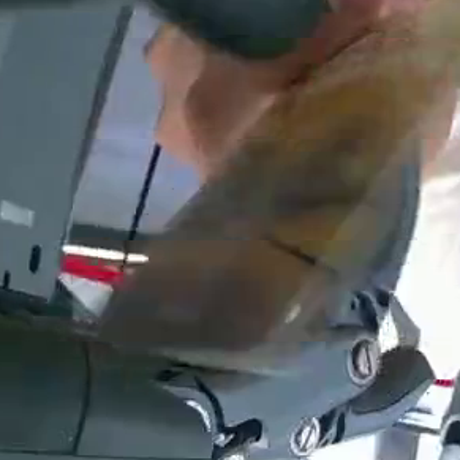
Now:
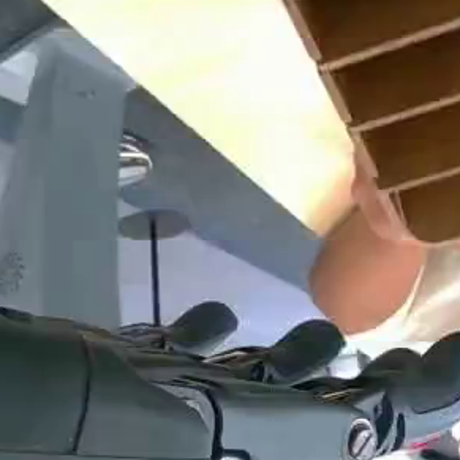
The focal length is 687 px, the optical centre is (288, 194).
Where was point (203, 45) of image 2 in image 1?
out of view
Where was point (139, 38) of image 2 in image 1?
out of view
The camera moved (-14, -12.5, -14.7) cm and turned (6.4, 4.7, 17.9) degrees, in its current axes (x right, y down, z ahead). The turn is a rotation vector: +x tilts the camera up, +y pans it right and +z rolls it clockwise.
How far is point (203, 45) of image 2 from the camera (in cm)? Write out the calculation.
Match in image 1: out of view, so can't triangulate
Depth by eye ≈ 35.9 cm
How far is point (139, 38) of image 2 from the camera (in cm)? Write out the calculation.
Match in image 1: out of view, so can't triangulate
Depth by eye ≈ 34.5 cm
